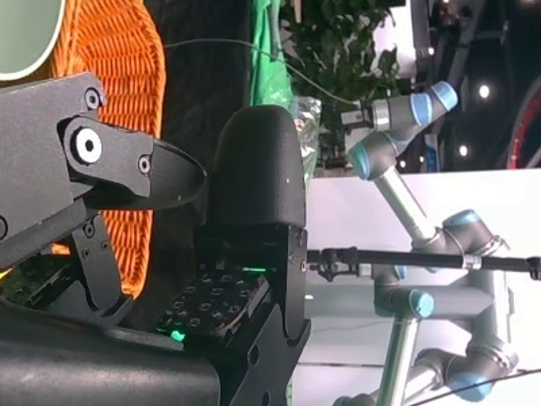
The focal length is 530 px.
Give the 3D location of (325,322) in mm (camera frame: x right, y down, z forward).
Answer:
(167, 370, 1611)

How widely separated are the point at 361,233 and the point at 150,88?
1361 millimetres

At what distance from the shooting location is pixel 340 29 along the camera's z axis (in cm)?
393.4

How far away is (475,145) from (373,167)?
149.94 inches

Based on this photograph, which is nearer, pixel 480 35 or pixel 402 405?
pixel 402 405

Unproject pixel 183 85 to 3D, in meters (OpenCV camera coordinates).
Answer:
(-0.179, -0.237, 1.078)

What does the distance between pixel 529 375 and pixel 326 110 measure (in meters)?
1.09

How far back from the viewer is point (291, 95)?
3.753 feet

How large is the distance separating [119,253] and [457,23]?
518.2 centimetres

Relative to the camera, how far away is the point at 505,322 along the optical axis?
1527 millimetres

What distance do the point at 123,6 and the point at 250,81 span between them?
23.40 inches

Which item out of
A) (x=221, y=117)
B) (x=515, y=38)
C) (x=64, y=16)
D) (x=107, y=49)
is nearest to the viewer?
(x=64, y=16)

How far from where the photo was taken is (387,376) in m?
1.32

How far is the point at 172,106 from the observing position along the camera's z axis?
1.07m

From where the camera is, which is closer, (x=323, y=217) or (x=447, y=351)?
(x=447, y=351)

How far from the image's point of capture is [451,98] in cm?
128.3

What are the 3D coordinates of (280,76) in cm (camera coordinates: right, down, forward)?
(2.0, -27.9, 119.6)

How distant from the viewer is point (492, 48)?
5031mm

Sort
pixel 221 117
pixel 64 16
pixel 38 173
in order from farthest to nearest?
pixel 221 117, pixel 64 16, pixel 38 173

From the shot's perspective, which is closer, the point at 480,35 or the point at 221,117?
the point at 221,117

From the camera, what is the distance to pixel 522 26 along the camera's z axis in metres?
4.91

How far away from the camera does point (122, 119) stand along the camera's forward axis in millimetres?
544

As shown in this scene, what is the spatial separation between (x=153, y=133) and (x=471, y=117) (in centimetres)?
497.8
